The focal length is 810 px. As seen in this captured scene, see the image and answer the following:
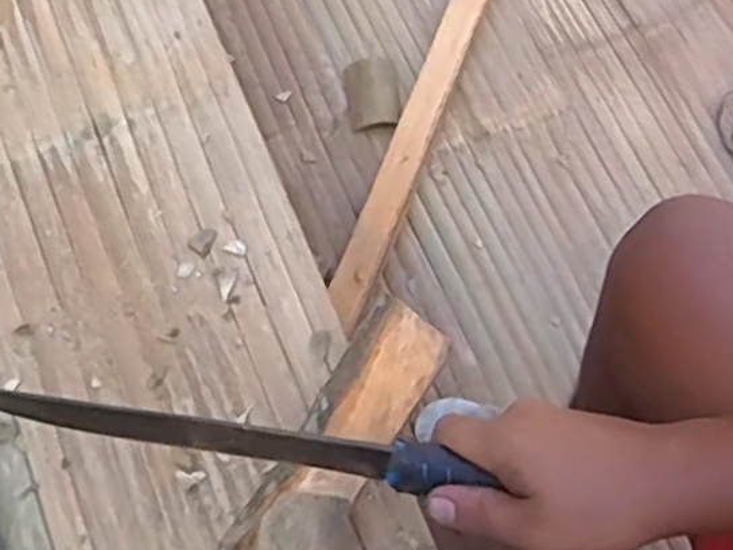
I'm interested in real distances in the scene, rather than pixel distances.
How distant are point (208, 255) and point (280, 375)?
100mm

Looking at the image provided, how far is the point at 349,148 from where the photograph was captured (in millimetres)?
1111

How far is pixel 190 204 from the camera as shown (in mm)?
591

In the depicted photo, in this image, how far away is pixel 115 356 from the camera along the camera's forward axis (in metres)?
0.56

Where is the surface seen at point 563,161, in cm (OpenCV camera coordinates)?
(27.0, -15.7, 109.7)

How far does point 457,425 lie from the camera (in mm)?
422

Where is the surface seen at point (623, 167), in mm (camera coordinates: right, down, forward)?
(352, -148, 1096)

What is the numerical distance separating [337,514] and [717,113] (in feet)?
2.98

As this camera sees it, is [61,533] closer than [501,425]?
No

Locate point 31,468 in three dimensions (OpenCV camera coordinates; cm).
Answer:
(-21.4, 12.2, 53.9)

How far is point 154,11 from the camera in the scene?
0.64 m

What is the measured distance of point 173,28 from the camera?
24.89 inches

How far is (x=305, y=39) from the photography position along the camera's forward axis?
1168mm

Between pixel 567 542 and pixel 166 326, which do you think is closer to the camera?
pixel 567 542

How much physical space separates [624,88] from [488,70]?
0.635 ft

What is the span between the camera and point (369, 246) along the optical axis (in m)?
1.02

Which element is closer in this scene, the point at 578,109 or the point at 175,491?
the point at 175,491

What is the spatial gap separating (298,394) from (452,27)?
2.392 feet

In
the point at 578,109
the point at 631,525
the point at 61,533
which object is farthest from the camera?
the point at 578,109

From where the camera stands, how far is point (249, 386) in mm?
555

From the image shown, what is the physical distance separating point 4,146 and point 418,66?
0.67 m

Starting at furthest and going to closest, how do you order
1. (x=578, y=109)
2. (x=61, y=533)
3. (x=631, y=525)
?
(x=578, y=109), (x=61, y=533), (x=631, y=525)

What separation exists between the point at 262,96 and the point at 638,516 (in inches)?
34.57
